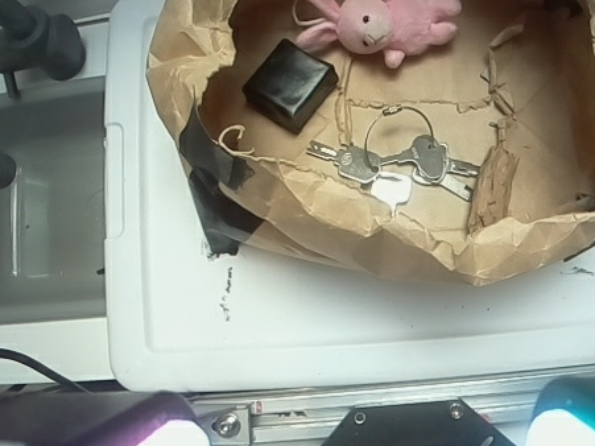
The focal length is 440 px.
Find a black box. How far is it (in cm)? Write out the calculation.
Position in the image: (290, 82)
Opposite edges: (266, 115), (313, 57)
Span in pixels = √((313 - 266)² + (115 - 57)²) = 75 px
Physical span ≈ 4.8 cm
Distance = focal length × physical span / span in pixels = 440 × 4.8 / 75 = 28.2 cm
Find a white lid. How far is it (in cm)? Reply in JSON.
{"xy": [389, 318], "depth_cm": 28.4}
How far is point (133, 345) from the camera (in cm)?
28.6
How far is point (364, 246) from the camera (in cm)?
18.5
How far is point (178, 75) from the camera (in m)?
0.19
